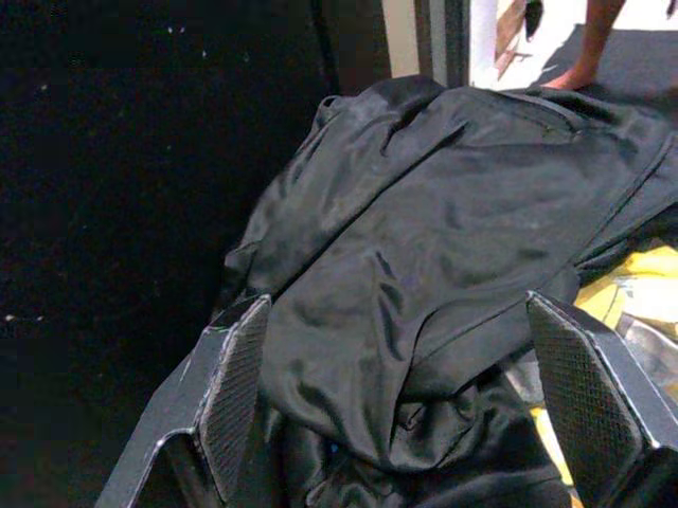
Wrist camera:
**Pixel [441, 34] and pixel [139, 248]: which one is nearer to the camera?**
pixel [139, 248]

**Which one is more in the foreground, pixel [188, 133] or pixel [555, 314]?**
pixel [555, 314]

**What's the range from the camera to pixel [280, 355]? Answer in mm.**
269

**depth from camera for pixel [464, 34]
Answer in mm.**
1031

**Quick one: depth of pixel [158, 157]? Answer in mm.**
270

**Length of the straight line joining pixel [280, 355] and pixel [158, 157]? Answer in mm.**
146

